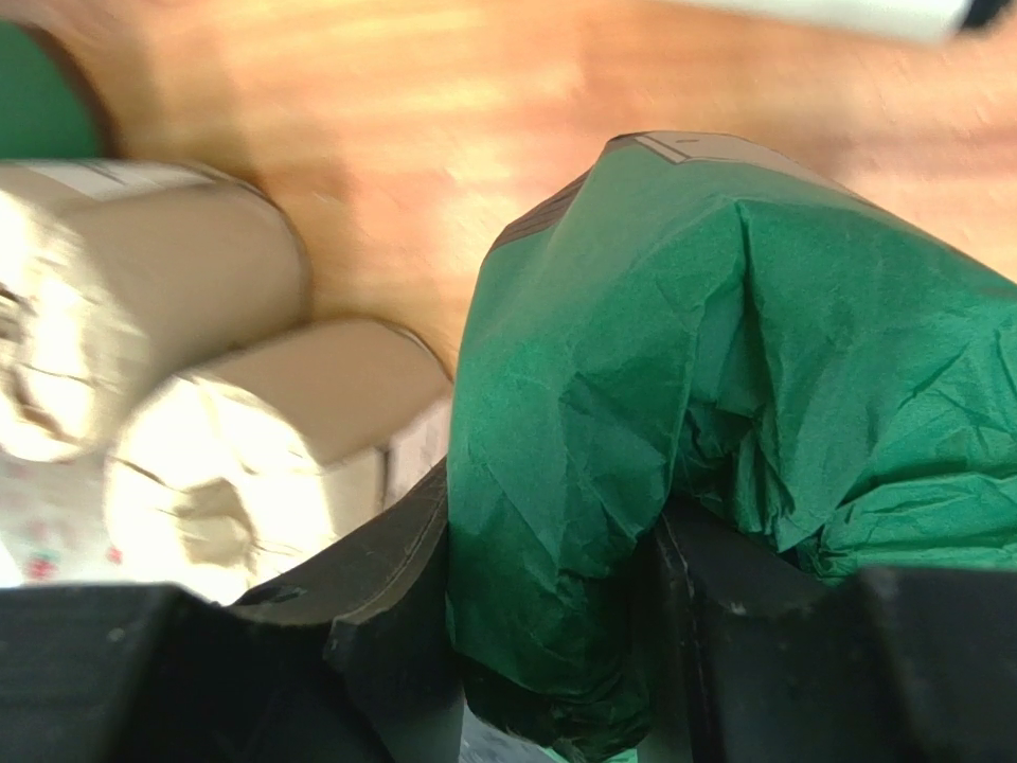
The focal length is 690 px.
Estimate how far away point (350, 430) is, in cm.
24.7
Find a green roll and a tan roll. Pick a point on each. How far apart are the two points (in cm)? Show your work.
Green roll: pixel (743, 351), depth ~ 10.2 cm
Tan roll: pixel (286, 438), depth ~ 22.9 cm
Difference in the image plane ~ 12.0 cm
Depth difference = 22.9 - 10.2 = 12.7 cm
Distance = sqrt(difference in the image plane**2 + depth difference**2) = sqrt(12.0**2 + 12.7**2) = 17.5 cm
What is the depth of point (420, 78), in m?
0.289
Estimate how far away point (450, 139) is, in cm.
29.3
